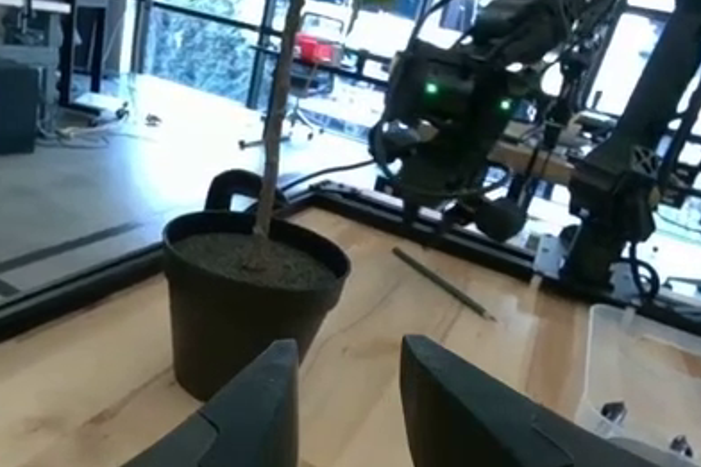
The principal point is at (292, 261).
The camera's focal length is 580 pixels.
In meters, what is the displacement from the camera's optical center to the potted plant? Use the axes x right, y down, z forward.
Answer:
(-0.013, 0.000, 0.393)
